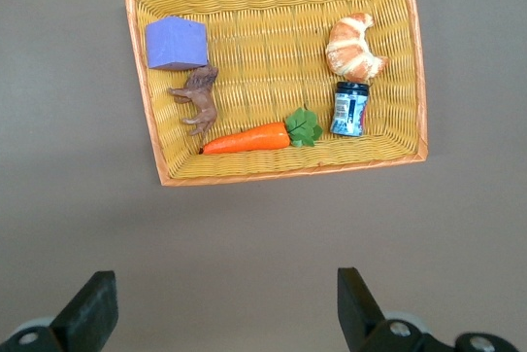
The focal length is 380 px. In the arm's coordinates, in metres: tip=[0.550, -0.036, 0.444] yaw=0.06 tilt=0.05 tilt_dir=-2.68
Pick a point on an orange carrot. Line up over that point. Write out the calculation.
Orange carrot: at (272, 135)
Going straight down, the gripper lands at: (256, 140)
Error right in the picture ≈ 0.024 m
Error up in the picture ≈ 0.007 m
Picture right, in the arm's axes = (cos(yaw), sin(yaw)) = (cos(0.06), sin(0.06)) = (0.998, 0.060)
Picture up, in the arm's axes = (-sin(yaw), cos(yaw)) = (-0.060, 0.998)
Move = error right × picture right + error up × picture up = 0.024 × (0.998, 0.060) + 0.007 × (-0.060, 0.998) = (0.024, 0.008) m
Target = tip + move = (0.550, -0.036) + (0.024, 0.008) = (0.574, -0.028) m
Distance to move = √(0.024² + 0.008²) = 0.025 m
Already lined up (within 0.02 m)? 0.025 ≥ 0.02, so no
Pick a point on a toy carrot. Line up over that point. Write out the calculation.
Toy carrot: at (302, 130)
Going straight down, the gripper lands at: (256, 140)
Error right in the picture ≈ 0.070 m
Error up in the picture ≈ 0.015 m
Picture right, in the arm's axes = (cos(yaw), sin(yaw)) = (cos(0.06), sin(0.06)) = (0.998, 0.060)
Picture up, in the arm's axes = (-sin(yaw), cos(yaw)) = (-0.060, 0.998)
Move = error right × picture right + error up × picture up = 0.070 × (0.998, 0.060) + 0.015 × (-0.060, 0.998) = (0.069, 0.019) m
Target = tip + move = (0.550, -0.036) + (0.069, 0.019) = (0.619, -0.017) m
Distance to move = √(0.069² + 0.019²) = 0.072 m
Already lined up (within 0.02 m)? 0.072 ≥ 0.02, so no
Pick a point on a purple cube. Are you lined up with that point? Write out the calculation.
Purple cube: at (175, 39)
Going straight down, the gripper lands at: (256, 140)
Error right in the picture ≈ -0.105 m
Error up in the picture ≈ 0.144 m
Picture right, in the arm's axes = (cos(yaw), sin(yaw)) = (cos(0.06), sin(0.06)) = (0.998, 0.060)
Picture up, in the arm's axes = (-sin(yaw), cos(yaw)) = (-0.060, 0.998)
Move = error right × picture right + error up × picture up = -0.105 × (0.998, 0.060) + 0.144 × (-0.060, 0.998) = (-0.113, 0.137) m
Target = tip + move = (0.550, -0.036) + (-0.113, 0.137) = (0.437, 0.101) m
Distance to move = √((-0.113)² + 0.137²) = 0.178 m
Lined up (within 0.02 m)? 0.178 ≥ 0.02, so no
